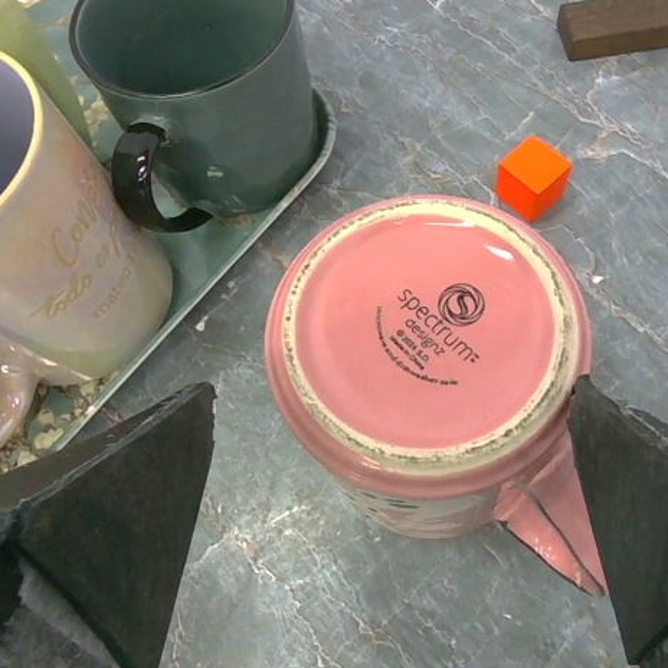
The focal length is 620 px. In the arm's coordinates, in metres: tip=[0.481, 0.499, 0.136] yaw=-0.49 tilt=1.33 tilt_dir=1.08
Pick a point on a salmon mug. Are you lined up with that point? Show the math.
Salmon mug: pixel (428, 336)
Going straight down, the gripper lands at: (390, 395)
Offset right in the picture: about 0.009 m
Offset up in the picture: about 0.015 m
Picture right, in the arm's axes = (cos(yaw), sin(yaw)) = (cos(-0.49), sin(-0.49)) = (0.882, -0.471)
Picture up, in the arm's axes = (-sin(yaw), cos(yaw)) = (0.471, 0.882)
Move = offset right * picture right + offset up * picture up = 0.009 * (0.882, -0.471) + 0.015 * (0.471, 0.882) = (0.015, 0.009) m
Target = tip + move = (0.481, 0.499) + (0.015, 0.009) = (0.496, 0.508) m
Length of the move = sqrt(0.015^2 + 0.009^2) = 0.017 m
Lined up (within 0.02 m)? 0.017 < 0.02, so yes
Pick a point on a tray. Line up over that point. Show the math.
Tray: pixel (208, 249)
Going straight down, the gripper lands at: (390, 395)
Offset right in the picture: about -0.093 m
Offset up in the picture: about 0.113 m
Picture right, in the arm's axes = (cos(yaw), sin(yaw)) = (cos(-0.49), sin(-0.49)) = (0.882, -0.471)
Picture up, in the arm's axes = (-sin(yaw), cos(yaw)) = (0.471, 0.882)
Move = offset right * picture right + offset up * picture up = -0.093 * (0.882, -0.471) + 0.113 * (0.471, 0.882) = (-0.029, 0.143) m
Target = tip + move = (0.481, 0.499) + (-0.029, 0.143) = (0.452, 0.642) m
Length of the move = sqrt((-0.029)^2 + 0.143^2) = 0.146 m
Lined up already (within 0.02 m)? 0.146 >= 0.02, so no
